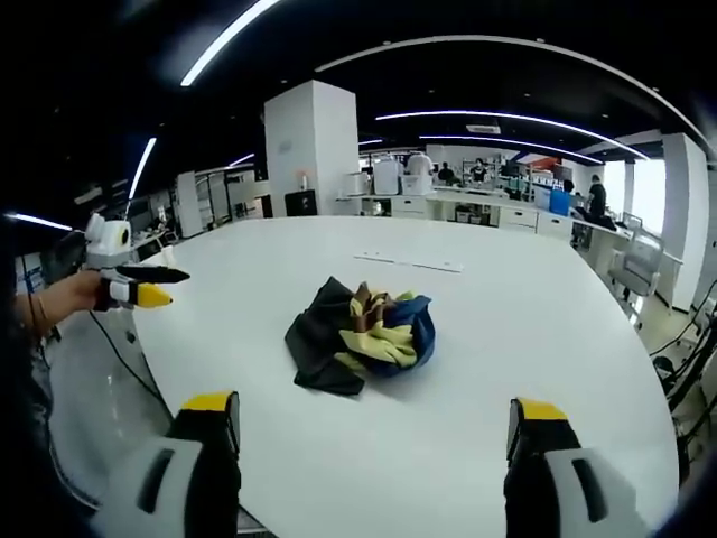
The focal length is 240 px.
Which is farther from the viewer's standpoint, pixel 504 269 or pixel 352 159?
pixel 352 159

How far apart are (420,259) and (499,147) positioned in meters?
6.813

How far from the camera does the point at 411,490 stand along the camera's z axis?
0.141 meters

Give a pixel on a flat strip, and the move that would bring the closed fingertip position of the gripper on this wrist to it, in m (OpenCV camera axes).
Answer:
[412,263], offset (0.097, -0.117, 0.462)

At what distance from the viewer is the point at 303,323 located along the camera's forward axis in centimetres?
32.6

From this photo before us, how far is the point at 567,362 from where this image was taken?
0.238 m

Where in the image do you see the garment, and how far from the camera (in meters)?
(359,336), 0.259 meters

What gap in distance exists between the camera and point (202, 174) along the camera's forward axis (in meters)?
4.556

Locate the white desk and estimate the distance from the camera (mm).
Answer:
[527, 325], 328 mm

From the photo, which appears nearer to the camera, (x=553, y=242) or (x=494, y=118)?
(x=553, y=242)

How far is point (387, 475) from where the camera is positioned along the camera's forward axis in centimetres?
15.7

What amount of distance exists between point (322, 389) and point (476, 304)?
0.996 ft

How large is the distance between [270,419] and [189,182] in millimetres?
6728

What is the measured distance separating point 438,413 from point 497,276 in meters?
0.405

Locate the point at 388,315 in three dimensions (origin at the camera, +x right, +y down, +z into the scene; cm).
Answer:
(2.4, 3.5, 30.1)

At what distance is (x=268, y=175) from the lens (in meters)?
2.965

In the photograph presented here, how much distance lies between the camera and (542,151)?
4444mm

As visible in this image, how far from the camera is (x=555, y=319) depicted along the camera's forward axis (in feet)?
1.082

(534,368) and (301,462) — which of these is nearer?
(301,462)

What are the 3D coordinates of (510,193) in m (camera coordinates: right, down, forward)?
(3.207, -2.169, 4.411)
